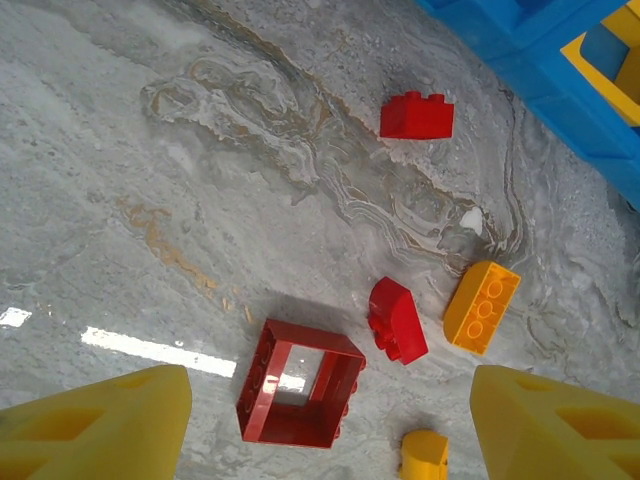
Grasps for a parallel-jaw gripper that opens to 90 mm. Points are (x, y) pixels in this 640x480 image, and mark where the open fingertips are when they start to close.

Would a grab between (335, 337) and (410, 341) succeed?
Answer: No

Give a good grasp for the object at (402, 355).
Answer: [[371, 256], [401, 370]]

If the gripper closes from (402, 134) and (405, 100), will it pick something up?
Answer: No

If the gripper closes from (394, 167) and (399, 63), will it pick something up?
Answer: Yes

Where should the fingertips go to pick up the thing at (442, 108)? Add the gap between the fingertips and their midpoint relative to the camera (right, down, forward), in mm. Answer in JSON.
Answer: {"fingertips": [[405, 155], [411, 78]], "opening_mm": 46, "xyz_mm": [51, -76, 242]}

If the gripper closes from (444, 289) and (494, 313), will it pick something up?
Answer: Yes

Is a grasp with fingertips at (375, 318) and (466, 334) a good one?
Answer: No

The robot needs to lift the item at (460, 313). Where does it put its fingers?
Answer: [[425, 293], [507, 315]]

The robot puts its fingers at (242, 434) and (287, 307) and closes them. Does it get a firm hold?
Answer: Yes

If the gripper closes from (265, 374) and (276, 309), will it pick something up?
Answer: No

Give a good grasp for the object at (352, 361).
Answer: [[251, 317], [289, 366]]

